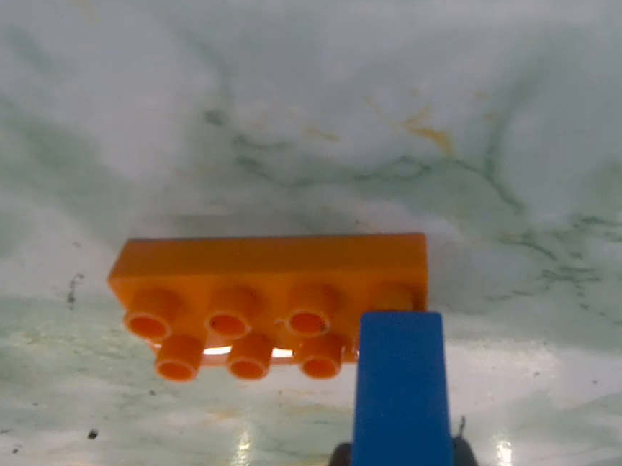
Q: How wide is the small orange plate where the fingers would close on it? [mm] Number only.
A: 26
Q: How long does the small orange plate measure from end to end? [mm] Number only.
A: 58
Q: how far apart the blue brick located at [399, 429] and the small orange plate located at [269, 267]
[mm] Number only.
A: 36
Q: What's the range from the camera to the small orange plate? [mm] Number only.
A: 92
